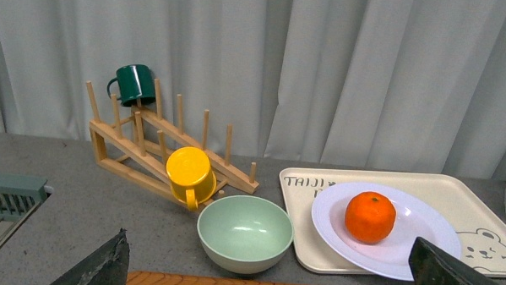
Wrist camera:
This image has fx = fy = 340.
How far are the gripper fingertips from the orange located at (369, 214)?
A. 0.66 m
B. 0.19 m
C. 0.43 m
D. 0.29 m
C.
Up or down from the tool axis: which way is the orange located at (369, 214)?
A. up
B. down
B.
